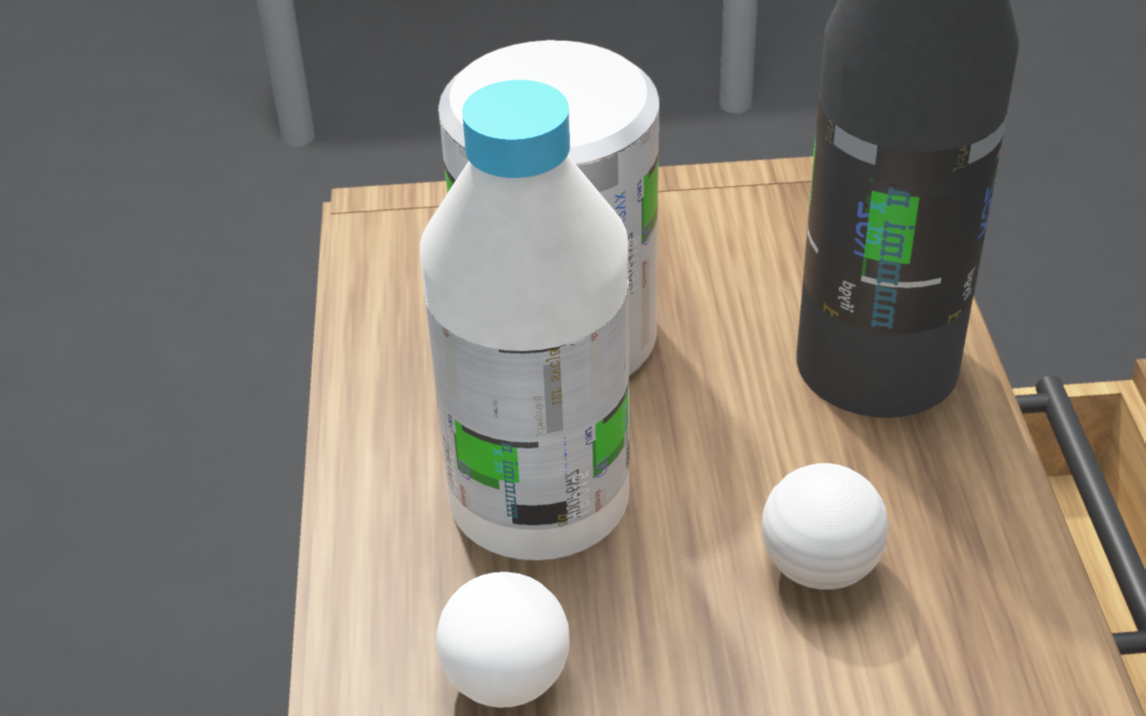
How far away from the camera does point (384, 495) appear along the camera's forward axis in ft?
1.810

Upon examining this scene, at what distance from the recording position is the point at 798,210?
66.5cm

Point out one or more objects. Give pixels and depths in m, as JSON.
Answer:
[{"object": "ball", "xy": [825, 526], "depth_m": 0.489}]

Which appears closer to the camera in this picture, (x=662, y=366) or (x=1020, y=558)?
(x=1020, y=558)

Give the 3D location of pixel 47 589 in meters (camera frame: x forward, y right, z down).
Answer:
(1.011, -0.332, 0.146)

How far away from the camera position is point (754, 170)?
686mm

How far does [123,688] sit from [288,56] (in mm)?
571

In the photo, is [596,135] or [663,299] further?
[663,299]

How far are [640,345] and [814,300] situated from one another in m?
0.066

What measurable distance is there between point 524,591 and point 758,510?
10.7 cm

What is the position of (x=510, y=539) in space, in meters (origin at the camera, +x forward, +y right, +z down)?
(0.523, -0.020, 0.059)

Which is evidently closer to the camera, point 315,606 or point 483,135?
point 483,135

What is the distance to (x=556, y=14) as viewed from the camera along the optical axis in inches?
59.81

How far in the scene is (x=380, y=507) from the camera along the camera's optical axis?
1.797 ft

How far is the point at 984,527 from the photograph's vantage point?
0.533 m

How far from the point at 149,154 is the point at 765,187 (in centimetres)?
82.4

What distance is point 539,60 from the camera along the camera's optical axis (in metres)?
0.551

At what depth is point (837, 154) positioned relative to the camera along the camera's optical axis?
513 mm
